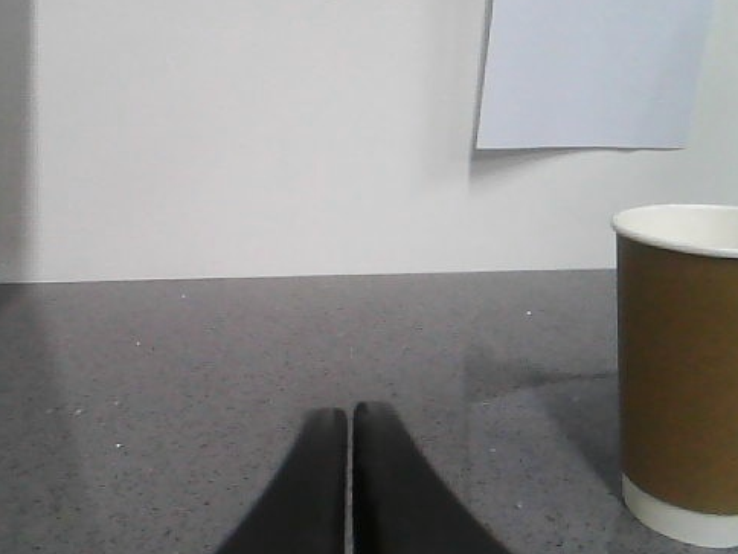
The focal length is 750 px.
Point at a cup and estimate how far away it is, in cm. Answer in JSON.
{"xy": [725, 286], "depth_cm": 27.4}
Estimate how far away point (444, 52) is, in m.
0.643
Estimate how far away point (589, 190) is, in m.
0.686
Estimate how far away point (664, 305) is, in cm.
29.4
